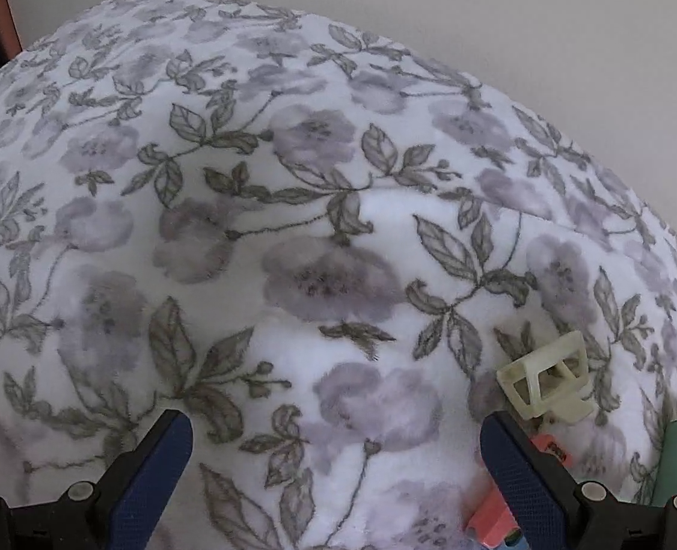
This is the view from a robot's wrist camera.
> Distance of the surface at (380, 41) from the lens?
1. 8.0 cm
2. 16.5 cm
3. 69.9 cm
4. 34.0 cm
4
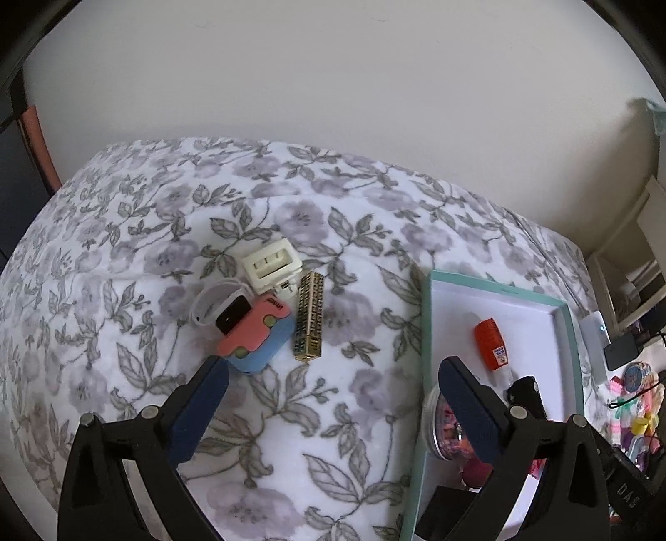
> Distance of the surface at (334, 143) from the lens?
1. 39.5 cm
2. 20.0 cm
1
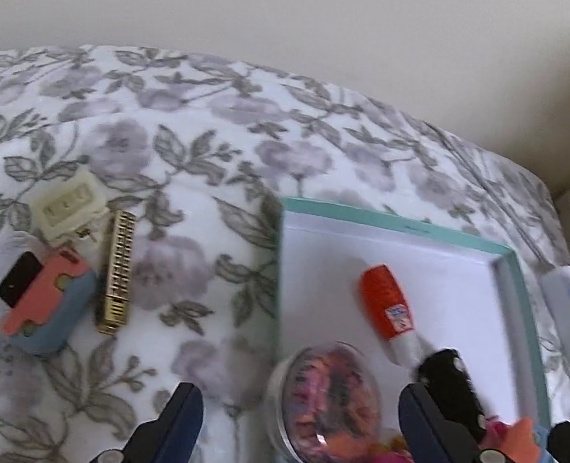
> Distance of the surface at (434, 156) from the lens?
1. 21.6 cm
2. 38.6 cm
2
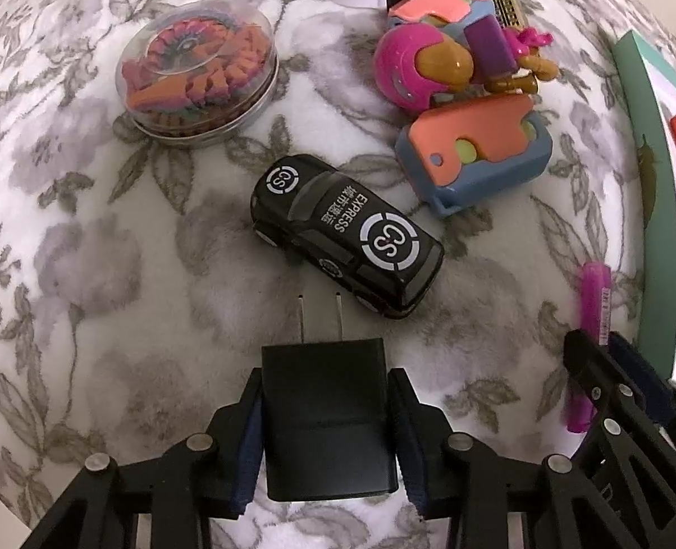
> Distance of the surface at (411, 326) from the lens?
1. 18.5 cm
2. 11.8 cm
2
